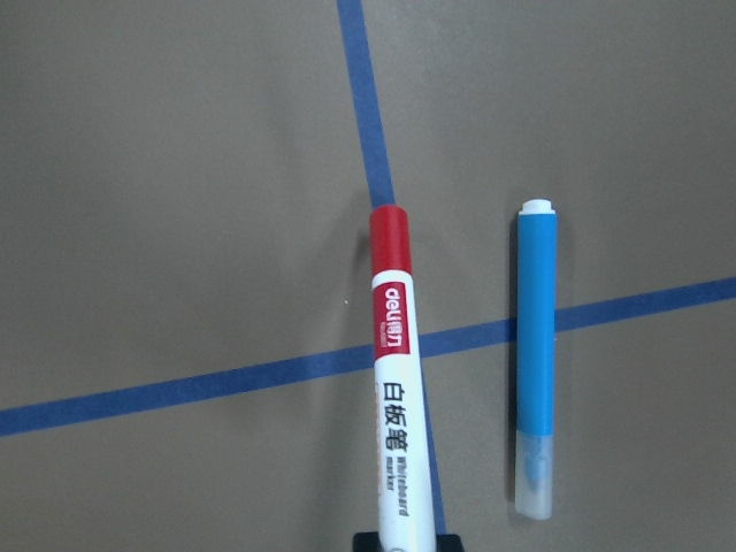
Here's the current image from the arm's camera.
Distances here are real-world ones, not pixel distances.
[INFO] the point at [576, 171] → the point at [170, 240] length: 17 centimetres
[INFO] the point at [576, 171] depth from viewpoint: 23 centimetres
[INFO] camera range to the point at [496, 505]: 23 centimetres
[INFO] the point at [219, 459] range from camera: 21 centimetres
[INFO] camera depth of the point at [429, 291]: 22 centimetres
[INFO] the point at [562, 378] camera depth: 24 centimetres
